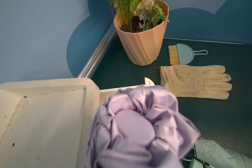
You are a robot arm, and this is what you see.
Edge to edge, the glove at (x=194, y=82) spans 13 centimetres.
The direct distance between the glove at (x=194, y=82) and the pot at (x=141, y=45) works out to 25 centimetres.
